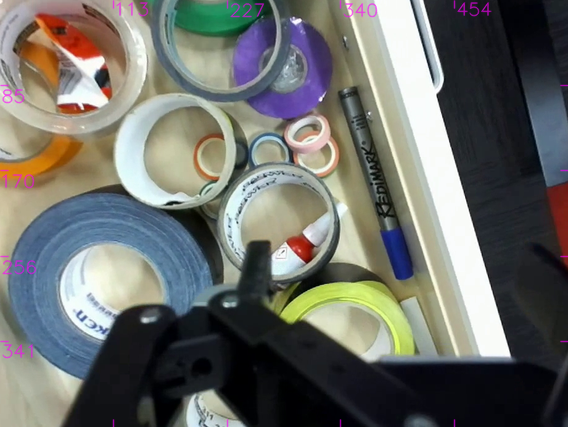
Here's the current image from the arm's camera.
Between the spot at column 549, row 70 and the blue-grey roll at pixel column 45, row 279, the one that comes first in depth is the blue-grey roll at pixel column 45, row 279.
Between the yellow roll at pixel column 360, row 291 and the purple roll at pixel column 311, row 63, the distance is 17.0 centimetres.
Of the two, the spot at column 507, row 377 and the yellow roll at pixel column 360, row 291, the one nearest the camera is the spot at column 507, row 377.
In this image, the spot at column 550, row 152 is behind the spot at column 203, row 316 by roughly 85.3 centimetres.
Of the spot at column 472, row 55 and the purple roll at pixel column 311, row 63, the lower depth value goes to the purple roll at pixel column 311, row 63.
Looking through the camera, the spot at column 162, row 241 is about 33.0 centimetres away.
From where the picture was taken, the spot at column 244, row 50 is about 32.4 centimetres away.
